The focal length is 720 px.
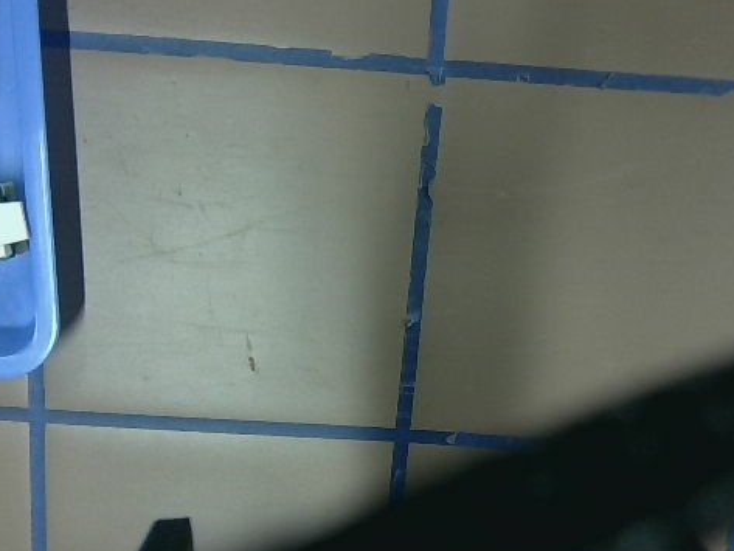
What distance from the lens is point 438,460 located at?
0.486m

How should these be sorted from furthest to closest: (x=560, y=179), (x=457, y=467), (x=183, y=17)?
(x=457, y=467) → (x=560, y=179) → (x=183, y=17)

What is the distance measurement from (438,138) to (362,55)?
2.66 inches

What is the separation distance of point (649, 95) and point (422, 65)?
13.9cm

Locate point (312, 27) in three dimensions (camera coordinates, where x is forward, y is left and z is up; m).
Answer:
(0.420, 0.032, 0.146)

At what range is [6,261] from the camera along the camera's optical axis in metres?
0.440

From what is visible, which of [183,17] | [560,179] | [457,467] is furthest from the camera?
[457,467]

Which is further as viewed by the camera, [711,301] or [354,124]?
[711,301]

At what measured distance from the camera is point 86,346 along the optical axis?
45.8 centimetres

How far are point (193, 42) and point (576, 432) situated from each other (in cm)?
35.0

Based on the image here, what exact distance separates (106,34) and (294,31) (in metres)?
0.110

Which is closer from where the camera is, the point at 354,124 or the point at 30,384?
the point at 354,124

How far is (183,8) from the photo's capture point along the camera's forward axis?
415 mm

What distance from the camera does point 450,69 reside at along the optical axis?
16.89 inches

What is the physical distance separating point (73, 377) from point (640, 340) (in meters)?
0.369

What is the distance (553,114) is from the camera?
1.435ft

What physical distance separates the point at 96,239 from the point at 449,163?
22.3cm

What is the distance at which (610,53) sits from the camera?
0.430m

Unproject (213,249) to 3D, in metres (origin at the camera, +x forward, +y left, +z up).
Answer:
(0.448, 0.096, 0.017)

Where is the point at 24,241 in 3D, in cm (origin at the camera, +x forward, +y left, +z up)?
(42.1, 20.3, 2.0)

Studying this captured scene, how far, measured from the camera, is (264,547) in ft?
1.626

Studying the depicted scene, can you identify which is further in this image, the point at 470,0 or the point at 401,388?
the point at 401,388

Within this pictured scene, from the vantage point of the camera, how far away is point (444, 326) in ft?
1.526
